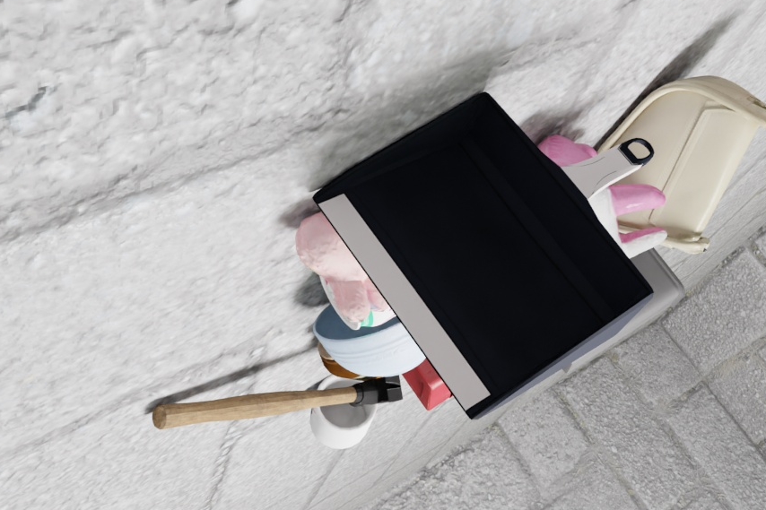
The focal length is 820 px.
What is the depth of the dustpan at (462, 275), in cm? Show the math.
Opposite edges: (406, 133), (567, 359)
Actual span across the view ≈ 23.6 cm
Span in the image = sqrt((567 - 406)^2 + (359 - 133)^2) = 277 px
Depth = focal length * actual span / span in the image = 820 * 23.6 / 277 = 69.9 cm
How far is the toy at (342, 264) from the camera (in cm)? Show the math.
Opposite edges: (303, 219), (378, 325)
Actual span across the view ≈ 11.6 cm
Span in the image = sqrt((378 - 303)^2 + (325 - 219)^2) = 130 px
Depth = focal length * actual span / span in the image = 820 * 11.6 / 130 = 73.2 cm
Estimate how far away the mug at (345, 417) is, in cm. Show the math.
Opposite edges: (342, 378), (342, 449)
Actual span across the view ≈ 10.8 cm
Span in the image = 449 - 378 = 71 px
Depth = focal length * actual span / span in the image = 820 * 10.8 / 71 = 124.7 cm
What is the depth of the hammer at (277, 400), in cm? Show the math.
Opposite edges: (152, 418), (400, 388)
Actual span across the view ≈ 29.4 cm
Span in the image = sqrt((400 - 152)^2 + (418 - 388)^2) = 250 px
Depth = focal length * actual span / span in the image = 820 * 29.4 / 250 = 96.4 cm
